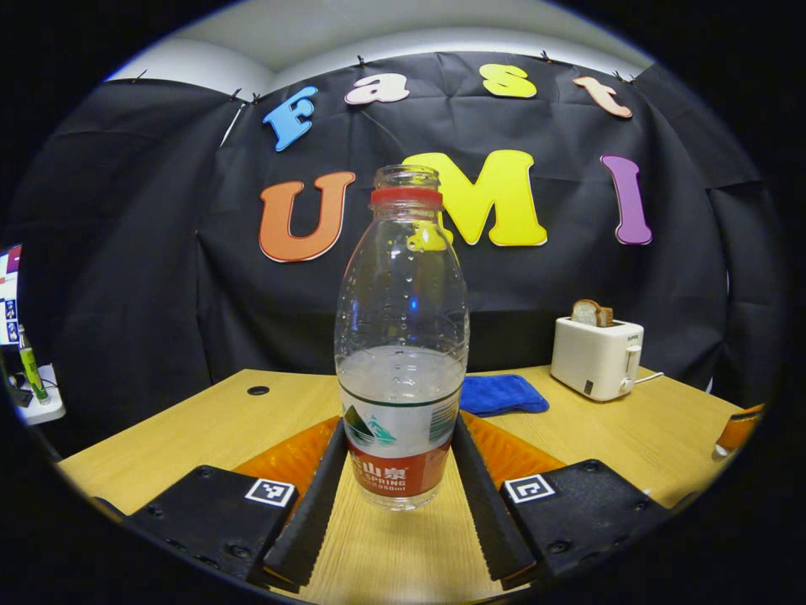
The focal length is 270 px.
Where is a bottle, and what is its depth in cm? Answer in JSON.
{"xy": [401, 330], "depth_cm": 9.3}
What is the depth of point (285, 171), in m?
0.641
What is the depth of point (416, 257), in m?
0.096
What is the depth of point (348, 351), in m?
0.100
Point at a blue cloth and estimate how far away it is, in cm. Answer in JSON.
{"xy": [499, 393], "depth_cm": 42.6}
